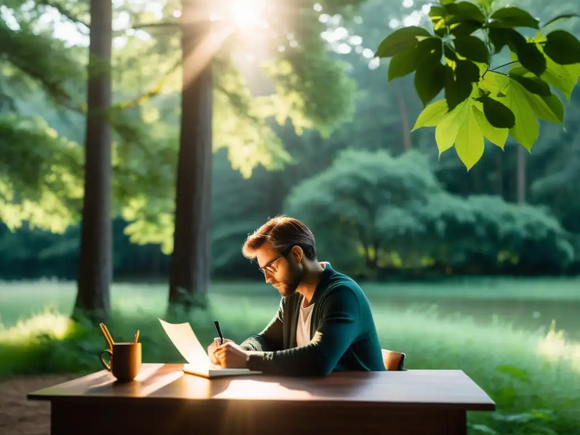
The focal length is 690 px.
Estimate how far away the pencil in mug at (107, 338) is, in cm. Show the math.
Endpoints: (100, 322), (112, 349)
Physical span: about 9.7 cm
Span in the image = sqrt((112 - 100)^2 + (349 - 322)^2) = 30 px
Distance from the camera = focal length * physical span / span in the image = 690 * 9.7 / 30 = 223.1 cm
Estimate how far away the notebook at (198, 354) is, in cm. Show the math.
Endpoints: (159, 319), (242, 375)
Physical span: about 35.8 cm
Span in the image = sqrt((242 - 159)^2 + (375 - 319)^2) = 100 px
Distance from the camera = focal length * physical span / span in the image = 690 * 35.8 / 100 = 247.0 cm
